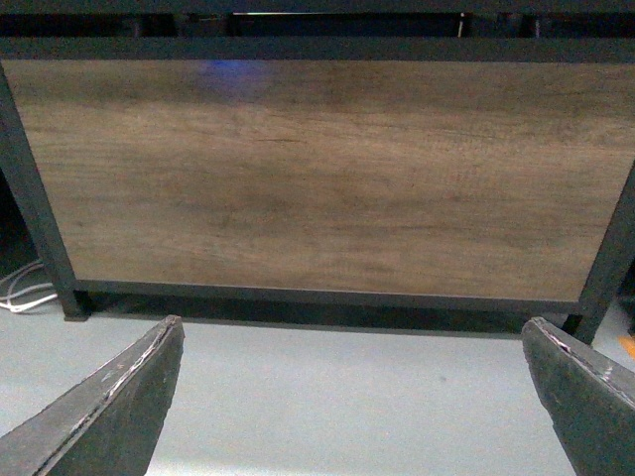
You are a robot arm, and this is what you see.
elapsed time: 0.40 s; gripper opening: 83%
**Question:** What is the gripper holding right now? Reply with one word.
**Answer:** Nothing

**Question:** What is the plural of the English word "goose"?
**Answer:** Geese

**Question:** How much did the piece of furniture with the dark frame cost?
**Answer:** I can't tell its price from a photo.

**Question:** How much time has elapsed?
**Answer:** 0.40 s

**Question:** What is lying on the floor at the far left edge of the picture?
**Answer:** It looks like a looped white cable or cord.

**Question:** Going by depth from the camera, is the surface at 116,119 the nearer one relative to the surface at 421,292?
**Answer:** Yes.

**Question:** Estimate the camera's range to the surface at 42,94. [cm]
**Answer:** Roughly 58.2 centimetres.

**Question:** In this image, which is closer: the surface at 564,421 or the wood panel at 317,179?
**Answer:** The surface at 564,421.

**Question:** how far between the wood panel at 317,179 and the surface at 356,154
[cm]
**Answer:** Roughly 7.3 centimetres.

